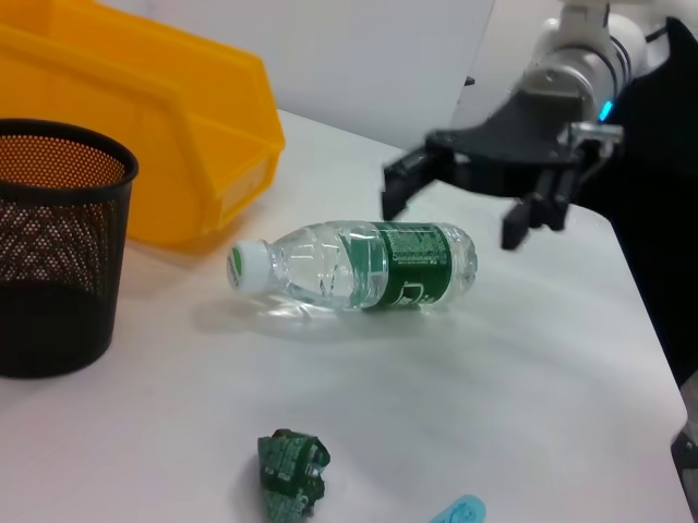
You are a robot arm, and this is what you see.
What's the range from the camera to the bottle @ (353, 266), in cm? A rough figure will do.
42 centimeters
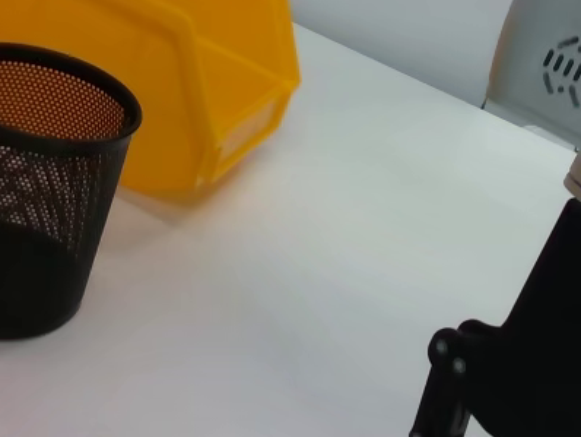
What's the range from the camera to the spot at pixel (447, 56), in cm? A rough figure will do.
89 centimeters
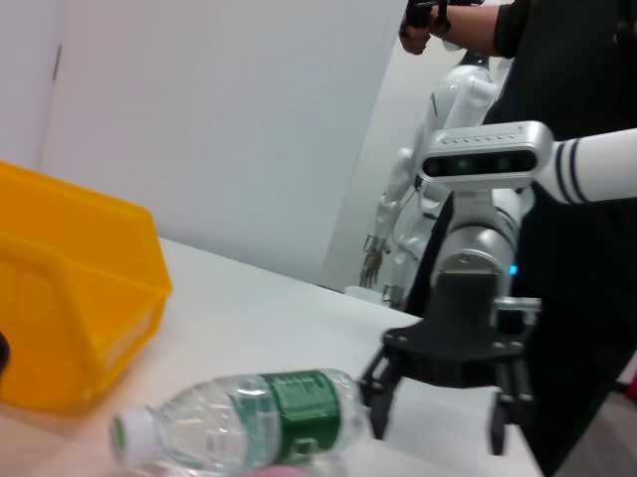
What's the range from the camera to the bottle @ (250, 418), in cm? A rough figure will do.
38 centimeters
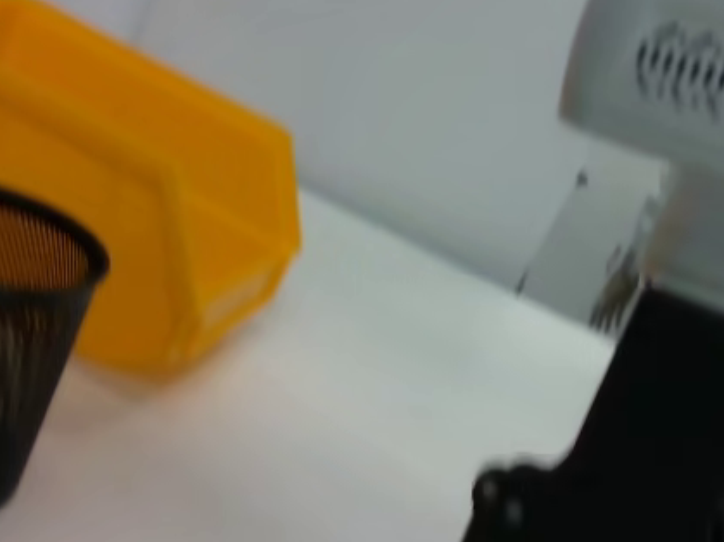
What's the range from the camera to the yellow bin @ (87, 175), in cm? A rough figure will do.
48 centimeters
